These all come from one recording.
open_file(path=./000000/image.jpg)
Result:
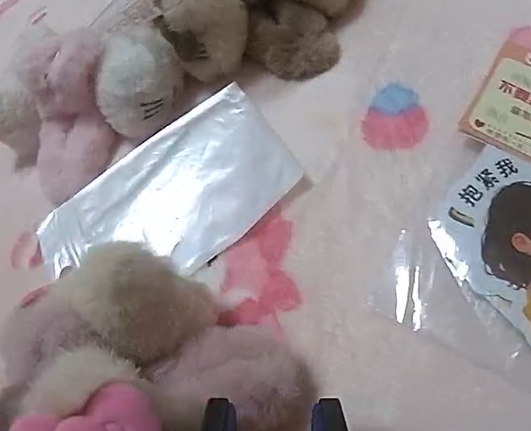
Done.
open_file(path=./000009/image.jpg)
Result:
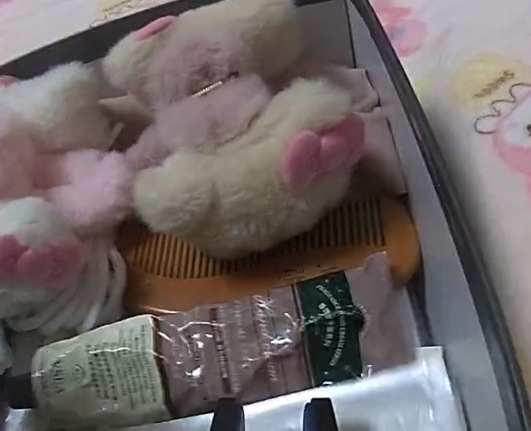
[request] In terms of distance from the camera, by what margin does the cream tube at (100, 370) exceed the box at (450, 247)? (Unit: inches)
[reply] 1.2
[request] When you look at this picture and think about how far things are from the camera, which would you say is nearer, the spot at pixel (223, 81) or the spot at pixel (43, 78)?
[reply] spot at pixel (223, 81)
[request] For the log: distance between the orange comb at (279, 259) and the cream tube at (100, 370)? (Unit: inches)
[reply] 2.9
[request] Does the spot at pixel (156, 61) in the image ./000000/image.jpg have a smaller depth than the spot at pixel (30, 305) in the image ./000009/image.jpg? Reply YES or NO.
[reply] NO
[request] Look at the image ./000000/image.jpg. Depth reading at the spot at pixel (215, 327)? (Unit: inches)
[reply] 6.0
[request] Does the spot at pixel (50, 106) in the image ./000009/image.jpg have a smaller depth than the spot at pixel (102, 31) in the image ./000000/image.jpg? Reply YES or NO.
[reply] YES
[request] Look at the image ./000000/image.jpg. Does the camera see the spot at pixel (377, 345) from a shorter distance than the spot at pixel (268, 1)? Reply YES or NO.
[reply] YES
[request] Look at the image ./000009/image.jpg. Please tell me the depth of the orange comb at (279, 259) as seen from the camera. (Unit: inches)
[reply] 7.1
